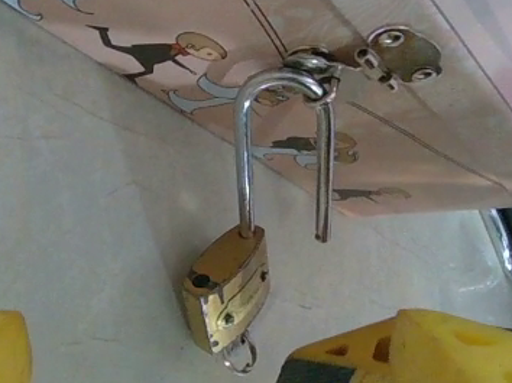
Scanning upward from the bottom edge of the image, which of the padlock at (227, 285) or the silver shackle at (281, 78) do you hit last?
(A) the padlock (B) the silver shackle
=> B
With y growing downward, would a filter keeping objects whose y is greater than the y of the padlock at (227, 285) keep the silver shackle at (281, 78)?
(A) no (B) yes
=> A
